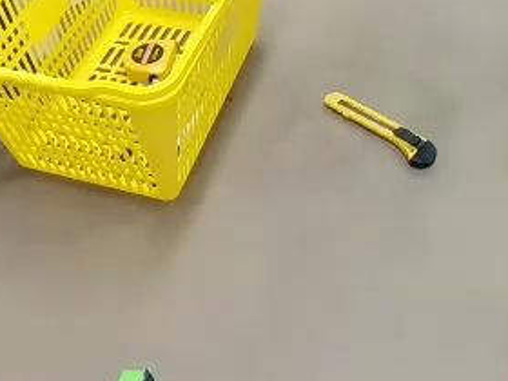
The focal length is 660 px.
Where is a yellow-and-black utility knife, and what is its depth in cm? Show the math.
Position in the image: (420, 151)
Endpoints: (325, 100), (433, 160)
Span in pixels = sqrt((433 - 325)^2 + (160 - 100)^2) = 124 px
Actual span ≈ 14.1 cm
Distance = focal length * actual span / span in pixels = 660 * 14.1 / 124 = 75.0 cm
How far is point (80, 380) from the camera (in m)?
0.528
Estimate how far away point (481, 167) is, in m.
0.694
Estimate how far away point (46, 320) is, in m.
0.560
